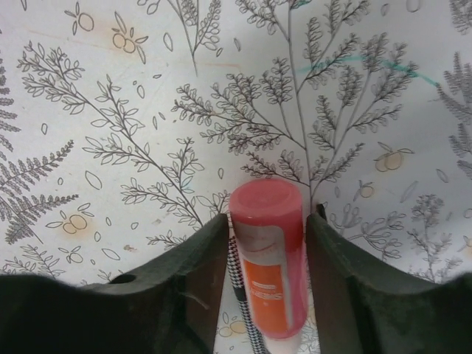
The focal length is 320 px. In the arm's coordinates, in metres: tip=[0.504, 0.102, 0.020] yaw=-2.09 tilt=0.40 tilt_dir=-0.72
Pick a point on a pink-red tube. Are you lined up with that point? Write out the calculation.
Pink-red tube: at (270, 251)
Spot straight below the gripper: (266, 219)
Offset right in the picture ≈ 0.000 m
Offset up in the picture ≈ -0.004 m
Picture right, in the arm's axes = (cos(yaw), sin(yaw)) = (cos(-2.09), sin(-2.09)) = (-0.496, -0.868)
Picture up, in the arm's axes = (-sin(yaw), cos(yaw)) = (0.868, -0.496)
Move = offset right × picture right + offset up × picture up = 0.000 × (-0.496, -0.868) + (-0.004) × (0.868, -0.496) = (-0.003, 0.002) m
New position = tip + move = (0.504, 0.102) + (-0.003, 0.002) = (0.501, 0.104) m
Length of the move = √((-0.003)² + 0.002²) = 0.004 m
Lined up (within 0.02 m)? 0.004 < 0.02, so yes
